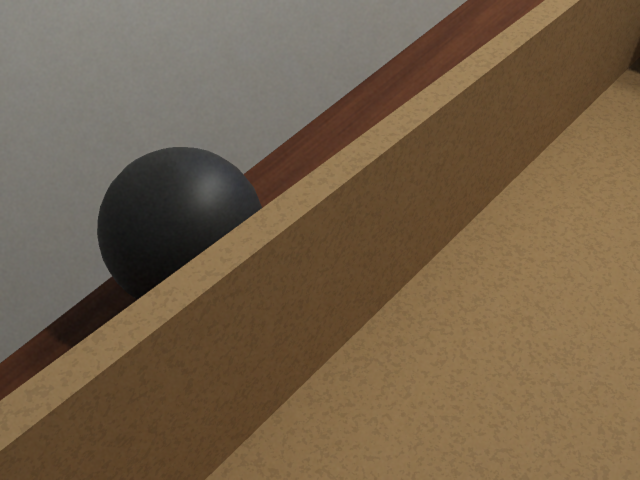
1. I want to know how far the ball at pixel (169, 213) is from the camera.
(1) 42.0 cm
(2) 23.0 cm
(2) 23.0 cm
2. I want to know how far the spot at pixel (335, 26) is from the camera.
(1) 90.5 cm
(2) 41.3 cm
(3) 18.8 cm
(1) 90.5 cm
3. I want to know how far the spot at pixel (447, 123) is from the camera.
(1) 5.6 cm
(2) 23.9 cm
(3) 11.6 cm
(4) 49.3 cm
(2) 23.9 cm
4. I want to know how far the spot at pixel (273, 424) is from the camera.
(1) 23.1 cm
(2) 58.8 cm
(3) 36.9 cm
(1) 23.1 cm
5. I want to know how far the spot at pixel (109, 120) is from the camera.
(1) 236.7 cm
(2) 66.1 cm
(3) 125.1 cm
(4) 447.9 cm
(2) 66.1 cm
